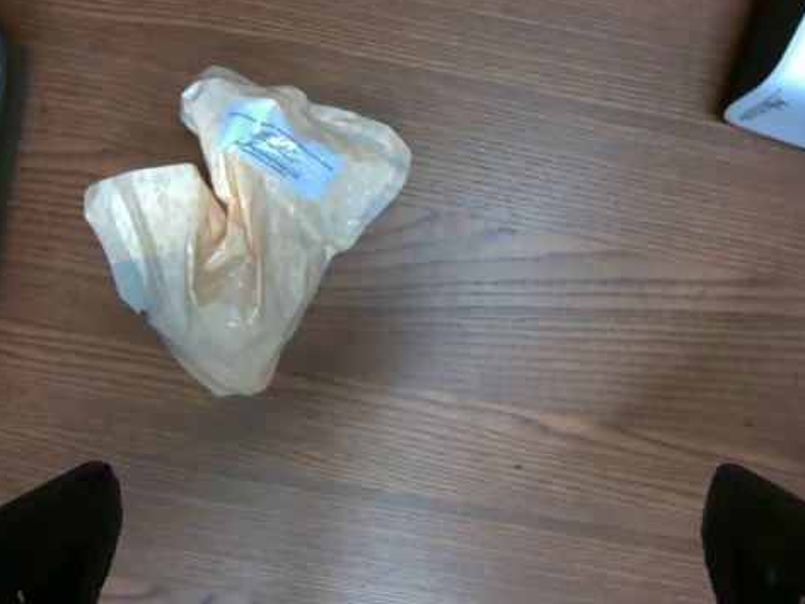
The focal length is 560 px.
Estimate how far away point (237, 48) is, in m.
0.356
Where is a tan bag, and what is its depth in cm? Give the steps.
Location: (219, 255)
Opposite edges: (151, 325), (306, 98)
Span in the image = √((306 − 151)² + (325 − 98)²) = 275 px
Physical span ≈ 16.1 cm
Distance from the camera = focal length × physical span ÷ span in the image = 560 × 16.1 ÷ 275 = 32.8 cm
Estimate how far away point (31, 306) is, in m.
0.359
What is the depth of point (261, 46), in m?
0.357
